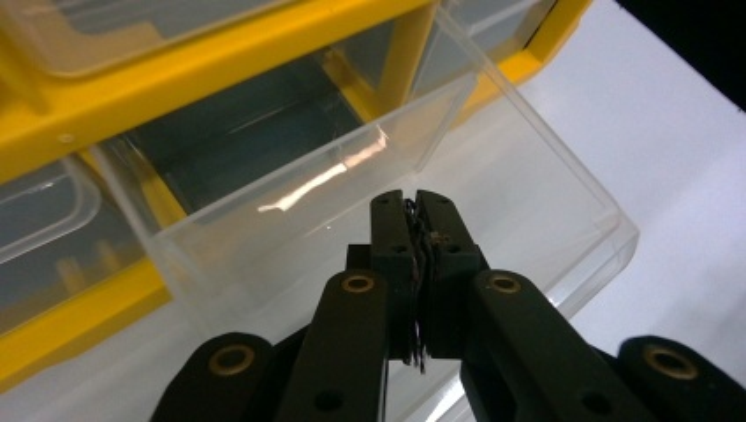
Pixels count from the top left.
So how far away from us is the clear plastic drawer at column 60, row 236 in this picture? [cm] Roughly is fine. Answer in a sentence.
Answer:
The estimated depth of the clear plastic drawer at column 60, row 236 from the camera is 10 centimeters.
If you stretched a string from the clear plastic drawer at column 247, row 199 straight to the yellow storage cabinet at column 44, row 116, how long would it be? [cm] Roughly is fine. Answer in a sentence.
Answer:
The distance from the clear plastic drawer at column 247, row 199 to the yellow storage cabinet at column 44, row 116 is 5 centimeters.
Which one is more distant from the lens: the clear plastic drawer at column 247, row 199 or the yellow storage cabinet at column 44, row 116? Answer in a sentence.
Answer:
Of the clear plastic drawer at column 247, row 199 and the yellow storage cabinet at column 44, row 116, the camera is farther from the clear plastic drawer.
